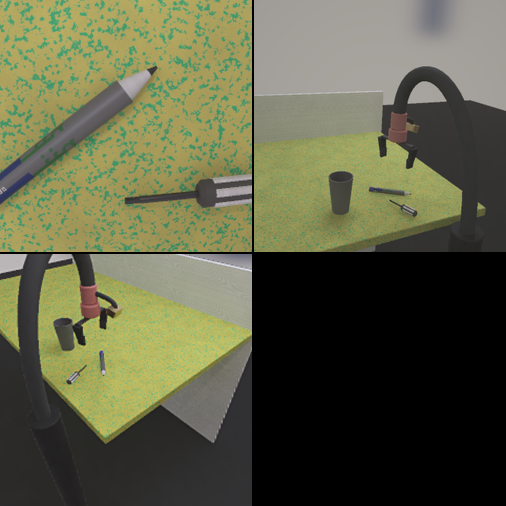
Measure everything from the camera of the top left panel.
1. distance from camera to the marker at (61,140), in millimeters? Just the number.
204
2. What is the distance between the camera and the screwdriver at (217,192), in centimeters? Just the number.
22.3
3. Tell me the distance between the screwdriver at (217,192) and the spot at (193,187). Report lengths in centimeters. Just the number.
2.3
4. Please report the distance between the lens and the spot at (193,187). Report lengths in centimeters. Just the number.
24.2
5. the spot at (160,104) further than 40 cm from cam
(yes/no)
No.
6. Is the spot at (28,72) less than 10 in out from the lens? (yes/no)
Yes.
